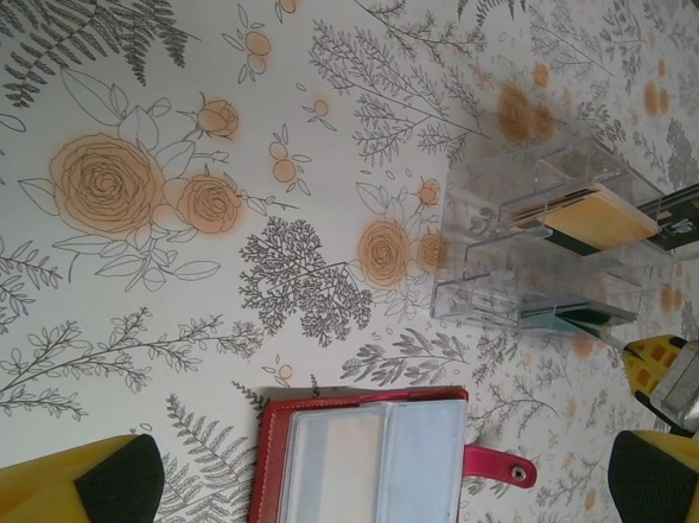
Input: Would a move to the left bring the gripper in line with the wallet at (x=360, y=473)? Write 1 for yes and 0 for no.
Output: 1
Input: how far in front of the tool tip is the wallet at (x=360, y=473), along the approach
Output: 11.6 cm
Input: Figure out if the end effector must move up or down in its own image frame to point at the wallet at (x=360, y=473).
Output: down
